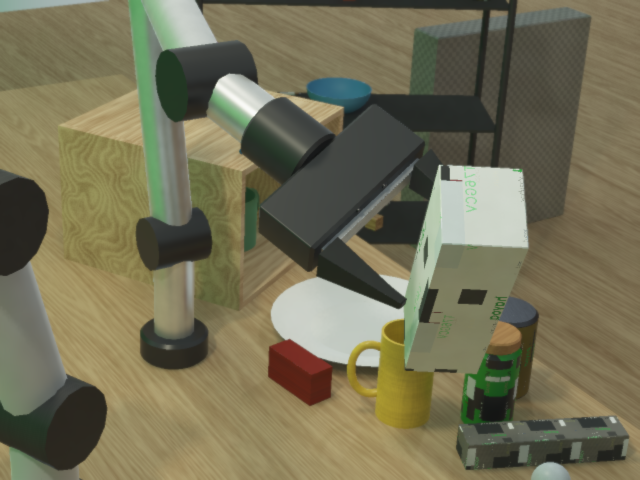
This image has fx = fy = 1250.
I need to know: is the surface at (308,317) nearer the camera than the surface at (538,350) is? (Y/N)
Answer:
Y
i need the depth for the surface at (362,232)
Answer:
~9.9 feet
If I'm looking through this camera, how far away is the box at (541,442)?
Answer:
~4.6 feet
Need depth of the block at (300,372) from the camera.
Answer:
~4.9 feet
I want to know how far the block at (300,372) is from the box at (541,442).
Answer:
~1.0 feet
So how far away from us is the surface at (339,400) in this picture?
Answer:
~4.9 feet
